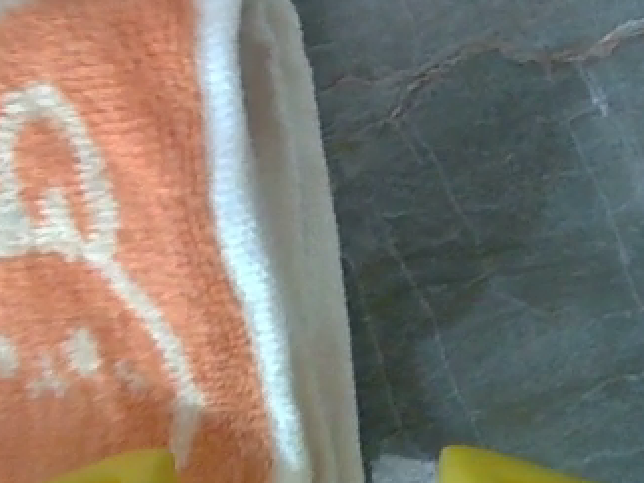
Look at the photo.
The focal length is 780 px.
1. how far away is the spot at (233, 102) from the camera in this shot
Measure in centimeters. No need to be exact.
Maybe 10 centimeters.
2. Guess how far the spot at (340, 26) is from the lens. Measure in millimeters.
It's about 116 millimeters away.
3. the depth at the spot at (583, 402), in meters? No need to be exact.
Estimated at 0.12 meters.
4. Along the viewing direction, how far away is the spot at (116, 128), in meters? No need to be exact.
Depth: 0.10 meters.
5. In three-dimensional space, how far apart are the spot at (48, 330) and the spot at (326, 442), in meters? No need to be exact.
My estimate is 0.04 meters.
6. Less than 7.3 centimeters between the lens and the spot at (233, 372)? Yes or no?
No
